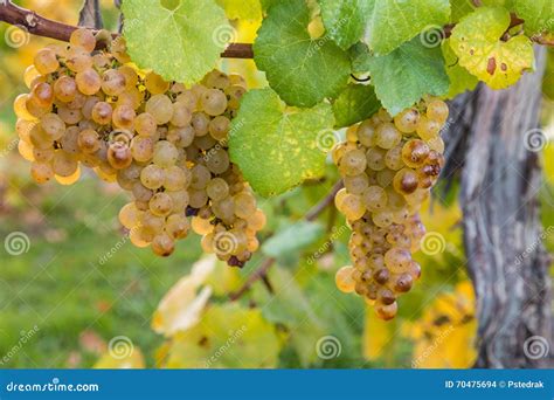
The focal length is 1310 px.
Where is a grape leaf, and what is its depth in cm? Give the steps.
Position in the image: (228, 338)
Edges: (168, 349), (276, 335)
Size in pixels = √((276 - 168)² + (349 - 335)²) = 109 px
True size ≈ 9.9 cm
Distance from the camera = focal length × true size / size in pixels = 1310 × 9.9 / 109 = 119.0 cm
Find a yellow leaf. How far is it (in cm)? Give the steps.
Position in the image: (491, 47)
Edges: (463, 19), (519, 77)
Size in pixels = √((519 - 463)² + (77 - 19)²) = 81 px
True size ≈ 4.8 cm
Distance from the camera = focal length × true size / size in pixels = 1310 × 4.8 / 81 = 77.6 cm
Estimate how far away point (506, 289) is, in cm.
111.6
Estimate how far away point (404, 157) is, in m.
0.780
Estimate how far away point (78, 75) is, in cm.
76.3
